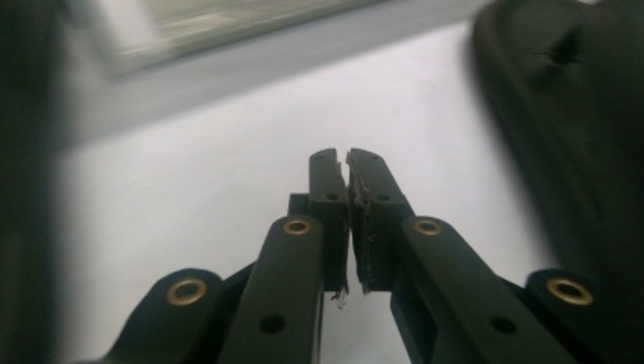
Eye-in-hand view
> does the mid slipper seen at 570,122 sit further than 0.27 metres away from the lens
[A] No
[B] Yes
A
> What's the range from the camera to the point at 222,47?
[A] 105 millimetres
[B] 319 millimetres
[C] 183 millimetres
C
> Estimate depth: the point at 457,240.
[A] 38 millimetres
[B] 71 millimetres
B
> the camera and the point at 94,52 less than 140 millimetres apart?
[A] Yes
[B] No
B
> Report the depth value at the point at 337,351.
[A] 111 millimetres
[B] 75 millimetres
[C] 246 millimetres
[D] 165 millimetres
A
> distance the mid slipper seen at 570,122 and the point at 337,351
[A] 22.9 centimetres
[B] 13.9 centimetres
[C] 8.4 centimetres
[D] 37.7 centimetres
B
